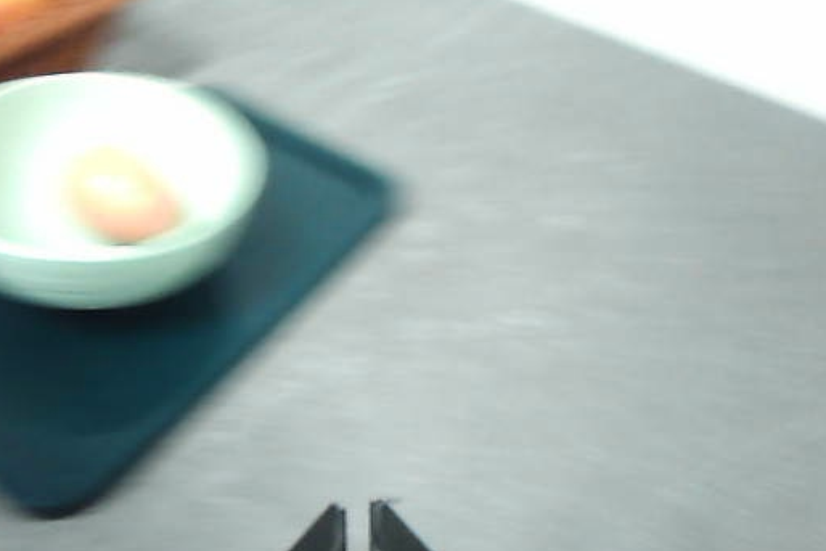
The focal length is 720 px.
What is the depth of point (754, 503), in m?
0.329
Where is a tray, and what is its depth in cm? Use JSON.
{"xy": [50, 395], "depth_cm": 30.0}
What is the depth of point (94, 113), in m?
0.361
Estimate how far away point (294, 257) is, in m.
0.379
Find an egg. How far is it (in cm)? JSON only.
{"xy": [119, 198], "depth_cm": 33.2}
